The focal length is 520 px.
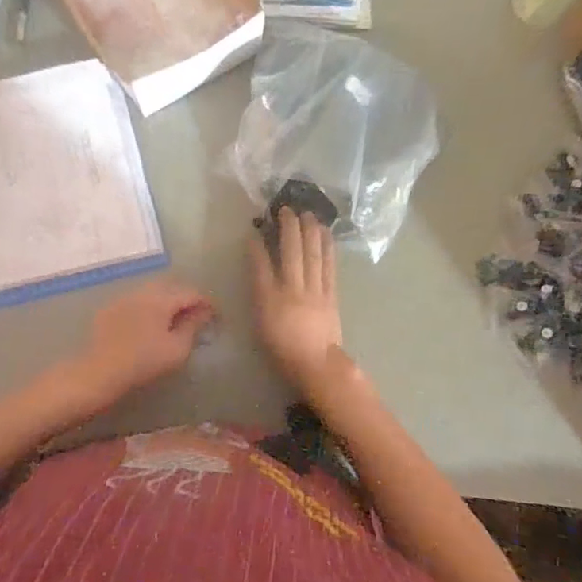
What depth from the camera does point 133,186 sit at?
1.723 feet

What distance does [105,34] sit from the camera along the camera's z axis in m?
0.532

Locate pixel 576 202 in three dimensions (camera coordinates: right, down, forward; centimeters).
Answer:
(32.0, -10.0, 61.1)

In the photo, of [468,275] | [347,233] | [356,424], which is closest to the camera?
[356,424]

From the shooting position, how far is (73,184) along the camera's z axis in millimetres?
512

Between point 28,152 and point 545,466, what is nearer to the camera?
point 28,152

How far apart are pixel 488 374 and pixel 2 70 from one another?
2.007 ft

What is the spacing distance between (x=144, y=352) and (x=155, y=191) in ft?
0.588

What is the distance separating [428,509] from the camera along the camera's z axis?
1.454ft

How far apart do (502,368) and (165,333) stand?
0.364 m

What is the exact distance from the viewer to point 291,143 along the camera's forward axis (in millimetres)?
519

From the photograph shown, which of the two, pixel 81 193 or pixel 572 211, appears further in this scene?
pixel 572 211

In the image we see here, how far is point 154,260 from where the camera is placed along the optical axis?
20.49 inches

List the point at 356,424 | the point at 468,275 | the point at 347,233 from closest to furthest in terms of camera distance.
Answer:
the point at 356,424 → the point at 347,233 → the point at 468,275

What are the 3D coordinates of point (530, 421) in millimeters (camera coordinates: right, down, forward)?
(253, 140, 567)

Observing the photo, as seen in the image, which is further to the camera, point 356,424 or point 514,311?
point 514,311

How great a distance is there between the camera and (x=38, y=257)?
49.6 centimetres

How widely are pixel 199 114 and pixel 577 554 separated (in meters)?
0.653

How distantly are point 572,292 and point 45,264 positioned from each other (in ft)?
1.827

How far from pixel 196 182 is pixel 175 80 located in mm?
100

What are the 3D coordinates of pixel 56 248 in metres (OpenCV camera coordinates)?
(-0.235, -0.042, 0.501)

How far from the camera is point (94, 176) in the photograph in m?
0.518

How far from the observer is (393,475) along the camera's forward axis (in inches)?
17.97
